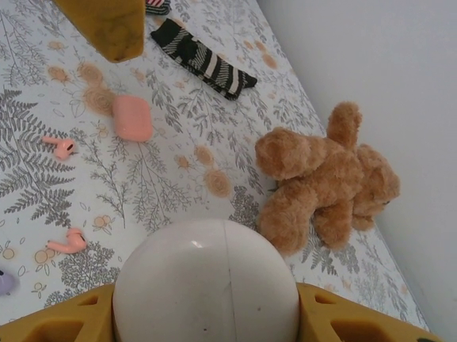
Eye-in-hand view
If only the right half of the picture were kept, would the teddy bear be cropped out? No.
Counting objects from the left edge of the photo, would the lilac earbud at pixel (3, 283) be counted before the teddy bear? Yes.
Under the convention that brightness falls off with distance from the lens in a depth image, which object shows up more brightly, the salmon-pink earbud at pixel (75, 241) or the teddy bear? The salmon-pink earbud.
If you slide a card upward over the picture from the bottom, which of the teddy bear or the lilac earbud at pixel (3, 283) disappears sooner? The lilac earbud.
Hooking the lilac earbud at pixel (3, 283) and towing it leftward across the picture would take it which way, away from the centre or toward the centre? Away from the centre.
To push the pink case at pixel (132, 112) off the nearer of the photo's left and right edges, which side of it do I poke, left or right? Right.
